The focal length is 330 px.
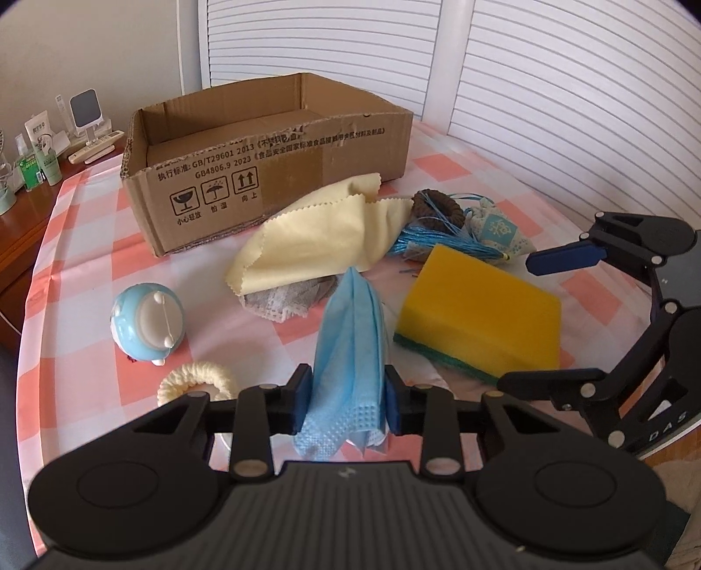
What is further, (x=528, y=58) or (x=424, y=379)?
(x=528, y=58)

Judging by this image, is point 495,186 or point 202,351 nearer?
point 202,351

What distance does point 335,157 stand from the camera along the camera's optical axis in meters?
0.255

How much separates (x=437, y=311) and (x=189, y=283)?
16.9 centimetres

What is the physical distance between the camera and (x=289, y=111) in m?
0.431

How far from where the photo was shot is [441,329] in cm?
17.2

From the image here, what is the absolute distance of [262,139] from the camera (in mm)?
209

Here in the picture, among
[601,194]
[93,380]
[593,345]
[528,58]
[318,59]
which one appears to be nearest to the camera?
[93,380]

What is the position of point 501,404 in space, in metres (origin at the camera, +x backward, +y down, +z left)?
(-0.083, 0.032, -0.045)

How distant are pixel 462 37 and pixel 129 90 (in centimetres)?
85.6

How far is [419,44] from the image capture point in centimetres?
42.5

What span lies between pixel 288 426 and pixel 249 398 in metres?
0.018

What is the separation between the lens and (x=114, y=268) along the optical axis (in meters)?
0.219

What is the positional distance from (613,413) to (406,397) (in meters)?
0.089

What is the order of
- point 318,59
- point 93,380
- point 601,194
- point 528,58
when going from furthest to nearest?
point 318,59 > point 601,194 > point 528,58 > point 93,380

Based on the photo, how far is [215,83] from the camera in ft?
2.514

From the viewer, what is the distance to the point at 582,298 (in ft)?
0.747

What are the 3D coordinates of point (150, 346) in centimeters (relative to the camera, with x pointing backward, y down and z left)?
(-15.0, 2.7, 10.5)

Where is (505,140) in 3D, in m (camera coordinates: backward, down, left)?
(-0.424, -0.241, -0.247)

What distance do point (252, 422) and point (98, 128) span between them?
831 mm

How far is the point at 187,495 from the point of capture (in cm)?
4.6

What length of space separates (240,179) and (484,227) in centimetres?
19.7

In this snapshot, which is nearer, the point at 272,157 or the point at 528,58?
the point at 272,157
